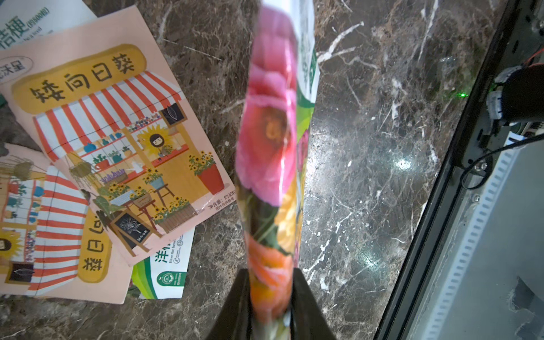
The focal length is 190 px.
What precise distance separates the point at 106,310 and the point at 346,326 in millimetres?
289

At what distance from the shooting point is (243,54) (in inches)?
6.96

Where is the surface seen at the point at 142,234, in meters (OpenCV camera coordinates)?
(-0.113, 0.053, 0.168)

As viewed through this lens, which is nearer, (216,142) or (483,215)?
(216,142)

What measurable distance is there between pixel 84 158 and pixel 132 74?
0.07m

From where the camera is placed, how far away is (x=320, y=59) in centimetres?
19.5

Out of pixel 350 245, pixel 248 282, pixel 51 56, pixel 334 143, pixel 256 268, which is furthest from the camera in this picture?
pixel 350 245

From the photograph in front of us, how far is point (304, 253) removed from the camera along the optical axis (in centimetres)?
22.9

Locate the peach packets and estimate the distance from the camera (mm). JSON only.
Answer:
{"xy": [117, 141], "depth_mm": 158}

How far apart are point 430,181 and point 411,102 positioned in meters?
0.11

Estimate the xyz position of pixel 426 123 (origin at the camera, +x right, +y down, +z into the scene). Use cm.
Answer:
(20.1, -5.5, 24.4)

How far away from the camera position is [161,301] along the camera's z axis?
0.20 m

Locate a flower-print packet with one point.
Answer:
[269, 141]

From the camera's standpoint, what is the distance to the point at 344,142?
21.8cm

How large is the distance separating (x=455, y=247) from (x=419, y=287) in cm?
8.1

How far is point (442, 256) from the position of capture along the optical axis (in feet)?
0.95

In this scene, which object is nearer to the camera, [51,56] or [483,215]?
[51,56]

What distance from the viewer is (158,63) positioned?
0.529 feet

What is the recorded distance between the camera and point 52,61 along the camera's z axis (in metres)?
0.14

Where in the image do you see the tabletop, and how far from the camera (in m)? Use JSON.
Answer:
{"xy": [376, 153], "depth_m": 0.232}
